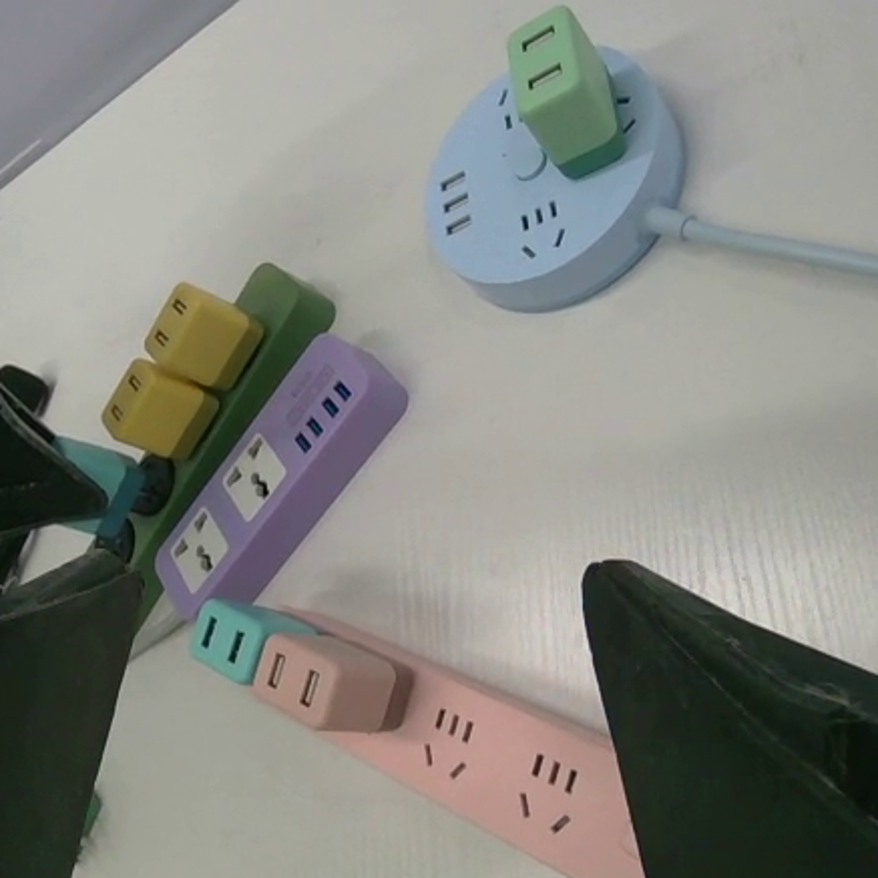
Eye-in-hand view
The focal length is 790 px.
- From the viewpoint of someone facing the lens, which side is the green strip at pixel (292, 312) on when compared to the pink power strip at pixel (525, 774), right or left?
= right
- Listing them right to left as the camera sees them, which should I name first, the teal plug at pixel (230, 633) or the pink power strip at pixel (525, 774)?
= the pink power strip
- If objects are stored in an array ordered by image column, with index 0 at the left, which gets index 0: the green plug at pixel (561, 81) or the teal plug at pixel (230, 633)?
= the teal plug
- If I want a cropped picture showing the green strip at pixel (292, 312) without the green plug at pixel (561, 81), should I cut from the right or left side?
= right
